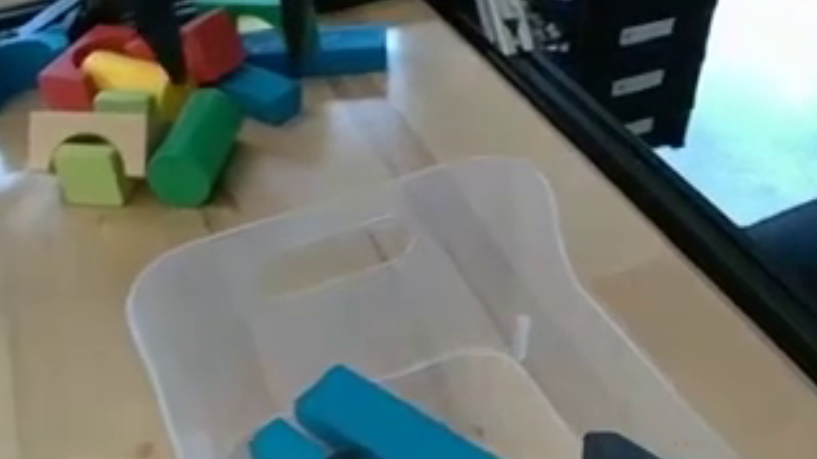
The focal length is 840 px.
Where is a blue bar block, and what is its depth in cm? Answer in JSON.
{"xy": [265, 92], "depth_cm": 45.3}
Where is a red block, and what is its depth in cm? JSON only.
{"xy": [213, 45], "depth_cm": 45.1}
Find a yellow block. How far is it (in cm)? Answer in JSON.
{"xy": [115, 71], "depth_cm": 44.7}
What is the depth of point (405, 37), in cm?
51.6
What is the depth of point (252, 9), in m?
0.465
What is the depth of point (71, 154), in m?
0.398
